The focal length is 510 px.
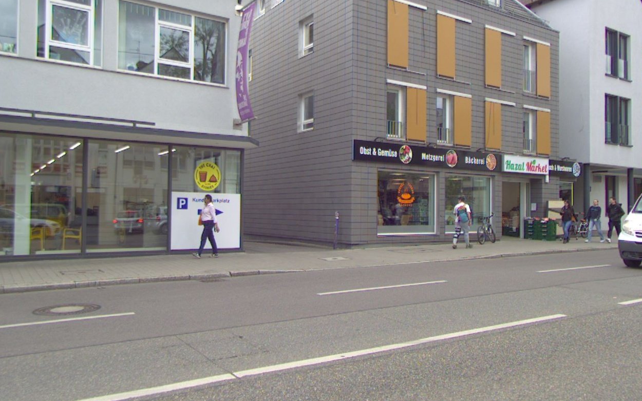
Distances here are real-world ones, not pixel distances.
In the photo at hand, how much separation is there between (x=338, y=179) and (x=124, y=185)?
7248 mm

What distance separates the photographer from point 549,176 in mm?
23169

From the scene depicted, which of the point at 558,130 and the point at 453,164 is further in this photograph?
the point at 558,130

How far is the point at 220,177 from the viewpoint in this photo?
584 inches

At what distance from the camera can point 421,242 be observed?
59.9ft

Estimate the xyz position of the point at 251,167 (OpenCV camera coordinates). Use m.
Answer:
(-3.08, -1.43, 22.19)

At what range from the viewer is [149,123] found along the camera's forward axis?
1301 centimetres

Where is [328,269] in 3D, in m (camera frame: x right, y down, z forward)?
(0.15, 1.47, 11.28)

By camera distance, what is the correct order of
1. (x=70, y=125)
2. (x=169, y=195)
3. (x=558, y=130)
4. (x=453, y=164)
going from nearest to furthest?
(x=70, y=125)
(x=169, y=195)
(x=453, y=164)
(x=558, y=130)

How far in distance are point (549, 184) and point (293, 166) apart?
11828 mm

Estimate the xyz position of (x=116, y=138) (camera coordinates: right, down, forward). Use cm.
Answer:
(-573, -166, 1376)

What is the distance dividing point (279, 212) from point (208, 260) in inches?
338

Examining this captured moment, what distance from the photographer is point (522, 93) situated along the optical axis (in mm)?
21989

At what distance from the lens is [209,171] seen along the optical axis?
1425cm

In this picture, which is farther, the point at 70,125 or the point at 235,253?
the point at 235,253

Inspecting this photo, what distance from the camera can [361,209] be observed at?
1703 centimetres

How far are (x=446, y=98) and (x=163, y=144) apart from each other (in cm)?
1076

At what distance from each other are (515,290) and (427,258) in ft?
18.5

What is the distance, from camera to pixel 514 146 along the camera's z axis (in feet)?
71.1

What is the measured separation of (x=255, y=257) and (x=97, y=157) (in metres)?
7.16

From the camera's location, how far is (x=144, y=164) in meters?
17.1

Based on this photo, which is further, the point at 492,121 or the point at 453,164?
the point at 492,121

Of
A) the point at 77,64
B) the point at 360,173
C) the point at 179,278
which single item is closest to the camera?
the point at 179,278
